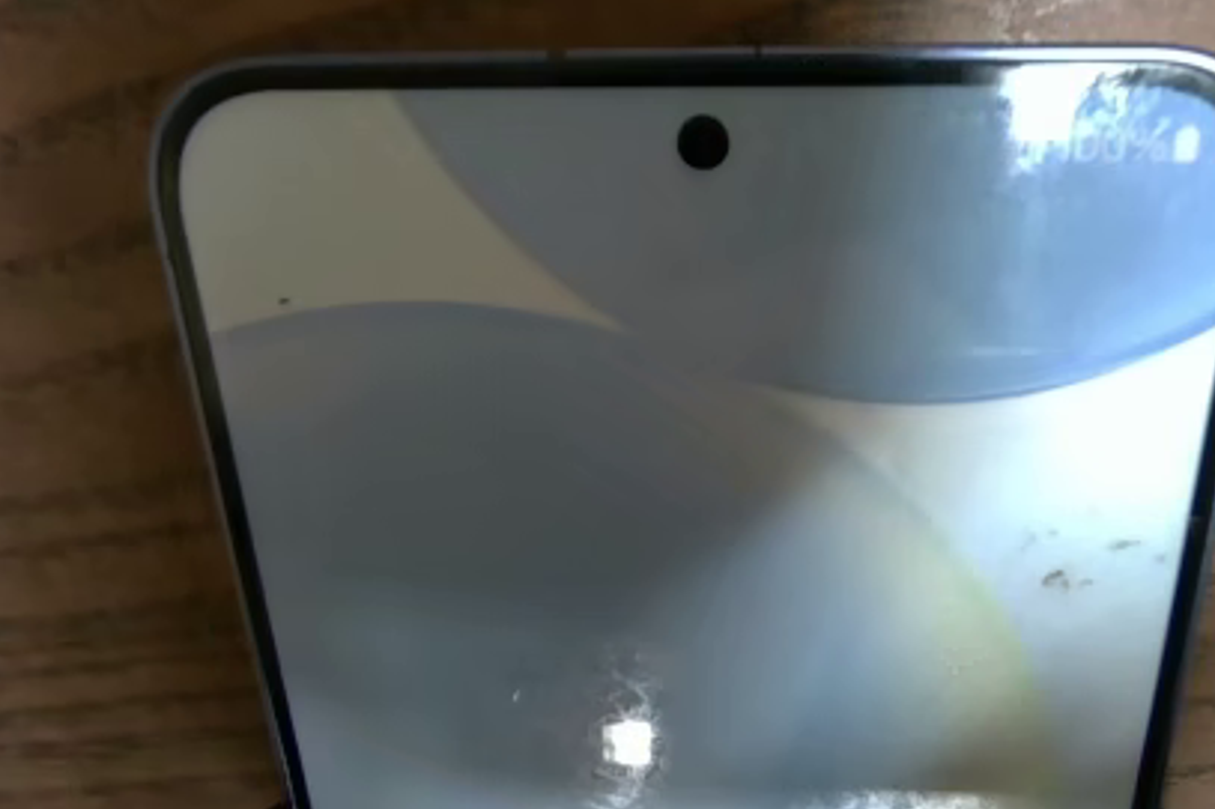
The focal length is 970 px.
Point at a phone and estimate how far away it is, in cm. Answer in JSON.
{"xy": [717, 350], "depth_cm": 6.6}
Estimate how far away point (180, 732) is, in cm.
9.3
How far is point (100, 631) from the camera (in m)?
0.089
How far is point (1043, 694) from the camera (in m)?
0.076
